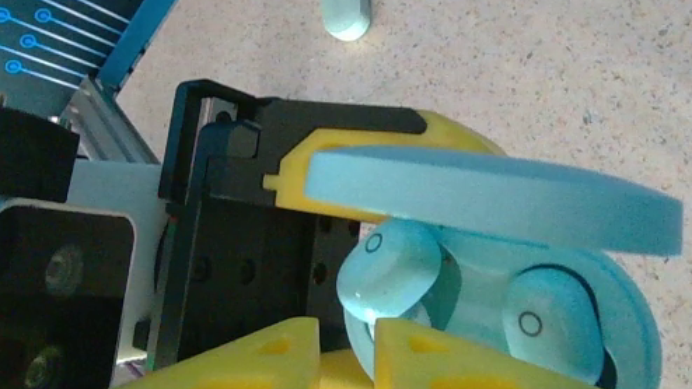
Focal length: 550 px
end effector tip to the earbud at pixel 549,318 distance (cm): 3
